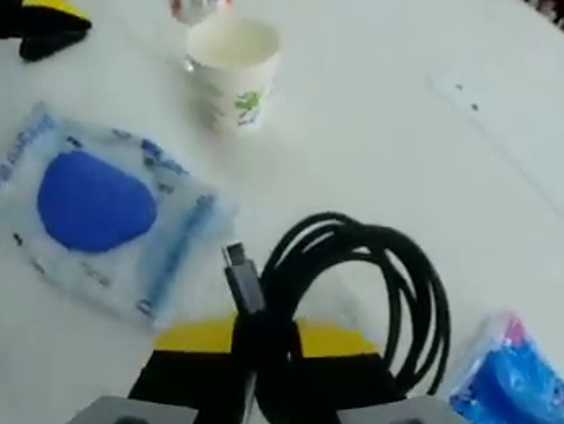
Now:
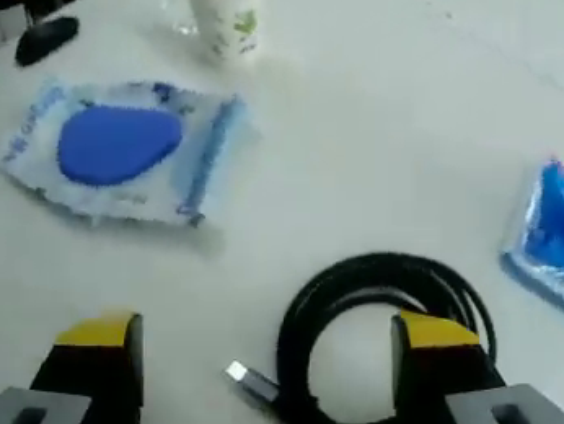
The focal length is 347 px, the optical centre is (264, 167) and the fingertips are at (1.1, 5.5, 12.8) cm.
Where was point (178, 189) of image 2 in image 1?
[142, 283]
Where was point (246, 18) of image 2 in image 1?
[248, 97]
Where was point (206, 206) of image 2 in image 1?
[165, 312]
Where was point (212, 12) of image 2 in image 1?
[211, 86]
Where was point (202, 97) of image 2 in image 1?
[184, 178]
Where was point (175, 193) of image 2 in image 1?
[138, 286]
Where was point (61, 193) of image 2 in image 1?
[35, 248]
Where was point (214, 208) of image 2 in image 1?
[172, 315]
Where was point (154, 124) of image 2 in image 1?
[130, 196]
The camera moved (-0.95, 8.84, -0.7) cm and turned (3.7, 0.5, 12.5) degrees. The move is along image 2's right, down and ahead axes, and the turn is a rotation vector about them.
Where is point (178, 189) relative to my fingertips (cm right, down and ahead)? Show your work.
Match in image 1: (142, 283)
Lens distortion: too large to triangulate
Estimated depth ≈ 20.3 cm
Right of the camera ≈ -5.2 cm
Down from the camera ≈ 1.3 cm
Offset = (right, down, depth) - fingertips = (-5.2, 1.3, 20.3) - (1.1, 5.5, 12.8) = (-6.3, -4.2, 7.5) cm
Between the fingers? no
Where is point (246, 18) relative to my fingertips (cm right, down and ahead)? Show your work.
Match in image 1: (248, 97)
Lens distortion: too large to triangulate
Estimated depth ≈ 26.2 cm
Right of the camera ≈ -1.4 cm
Down from the camera ≈ -12.0 cm
Offset = (right, down, depth) - fingertips = (-1.4, -12.0, 26.2) - (1.1, 5.5, 12.8) = (-2.5, -17.5, 13.4) cm
Between the fingers? no
